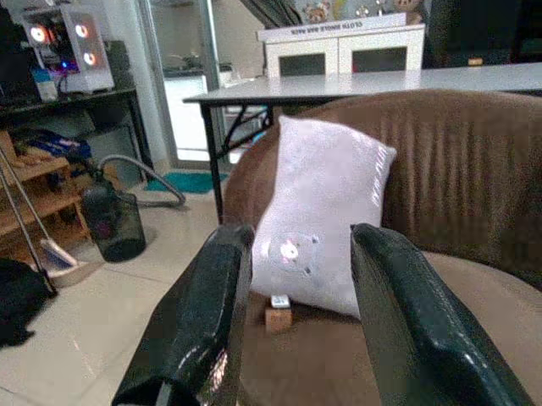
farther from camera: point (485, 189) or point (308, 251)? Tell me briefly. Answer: That's point (485, 189).
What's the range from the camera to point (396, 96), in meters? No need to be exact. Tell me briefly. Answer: Looks like 0.86 m.
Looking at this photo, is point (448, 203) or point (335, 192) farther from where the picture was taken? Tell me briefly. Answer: The farther one is point (448, 203).
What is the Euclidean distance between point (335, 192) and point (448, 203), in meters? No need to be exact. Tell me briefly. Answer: Around 0.31 m.
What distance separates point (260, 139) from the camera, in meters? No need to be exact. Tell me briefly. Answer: Roughly 0.84 m from the viewpoint.
